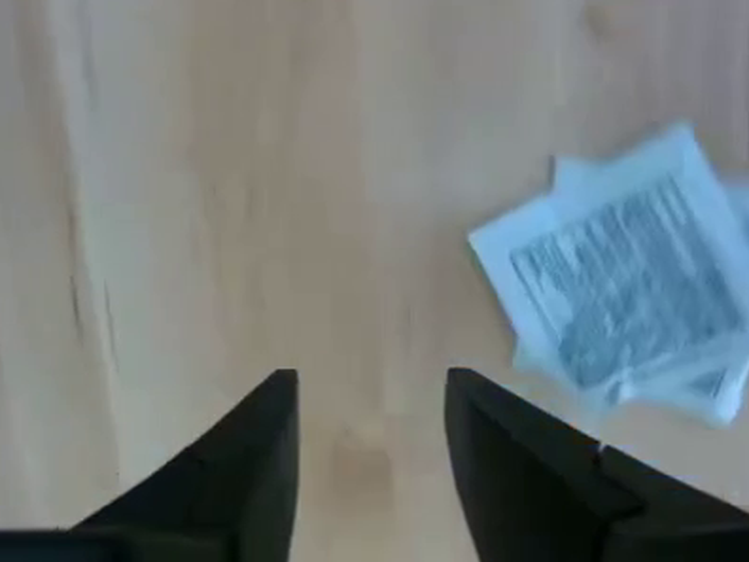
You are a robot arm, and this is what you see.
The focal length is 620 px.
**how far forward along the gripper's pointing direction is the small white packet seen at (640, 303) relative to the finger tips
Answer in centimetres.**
Around 2.9 centimetres

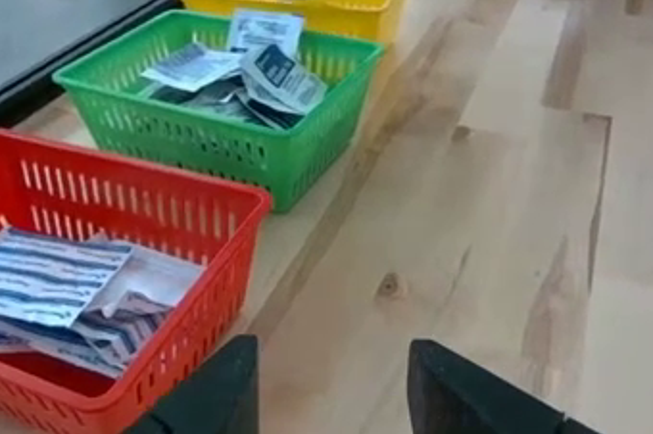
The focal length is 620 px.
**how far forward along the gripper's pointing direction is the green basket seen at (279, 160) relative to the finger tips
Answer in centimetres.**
Around 20.7 centimetres

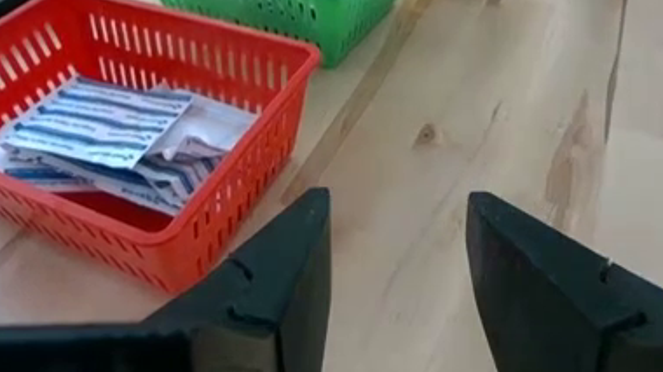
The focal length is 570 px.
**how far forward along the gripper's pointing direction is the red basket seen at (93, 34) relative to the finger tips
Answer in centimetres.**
Around 19.3 centimetres

